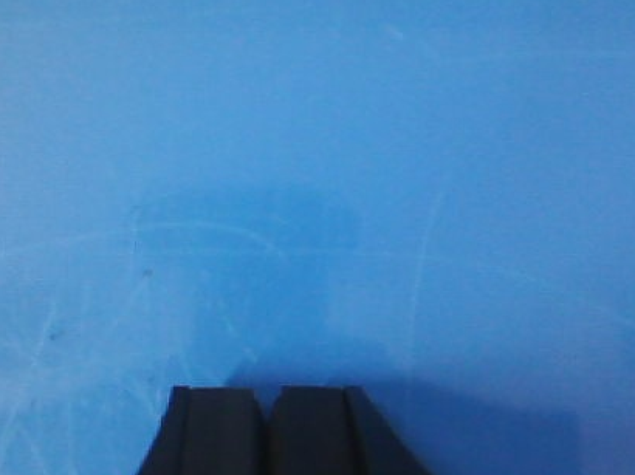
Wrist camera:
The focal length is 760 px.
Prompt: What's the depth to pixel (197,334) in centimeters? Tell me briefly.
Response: Pixel (197,334) appears at a camera distance of 12.2 cm.

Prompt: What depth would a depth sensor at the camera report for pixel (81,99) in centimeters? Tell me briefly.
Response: The camera sees pixel (81,99) at a depth of 12.5 cm.

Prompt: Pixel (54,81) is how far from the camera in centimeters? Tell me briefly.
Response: The range from the camera to pixel (54,81) is 12.5 cm.

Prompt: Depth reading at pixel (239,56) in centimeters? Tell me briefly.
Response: Along the camera's viewing axis, pixel (239,56) is 12.7 cm out.

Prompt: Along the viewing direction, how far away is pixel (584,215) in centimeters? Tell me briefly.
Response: Relative to the camera, pixel (584,215) sits at a depth of 12.7 cm.

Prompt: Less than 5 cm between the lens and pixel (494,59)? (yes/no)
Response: no

